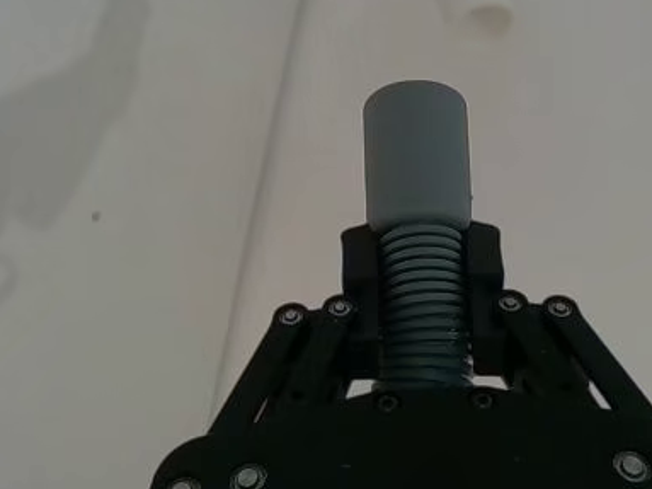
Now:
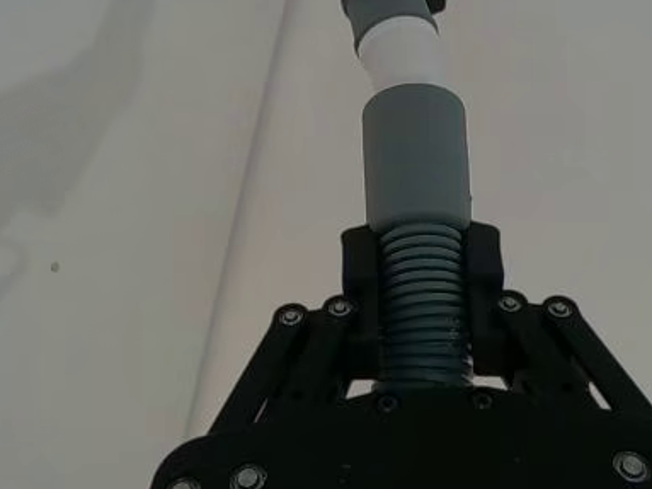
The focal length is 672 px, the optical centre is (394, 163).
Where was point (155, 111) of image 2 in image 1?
[189, 67]
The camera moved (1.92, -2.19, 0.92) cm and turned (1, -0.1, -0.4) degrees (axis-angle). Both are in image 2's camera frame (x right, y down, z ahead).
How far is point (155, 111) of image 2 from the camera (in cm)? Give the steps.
Same point in image 1: (189, 67)
Lens distortion: small
With the camera's turn undone = (189, 67) rotated by (-1, 0.1, 0.4) degrees = (191, 78)
Shift in x = 191 - 155 = 36 px
Pixels from centre = 191 - 394 = -203 px
Depth = (focal length * move right - pixels from centre * move ahead) / shift = (672 * 1.92 - (-203) * 0.92) / 36 = (1290.24 - (-186.76)) / 36 = 1477 / 36 = 41.0 cm
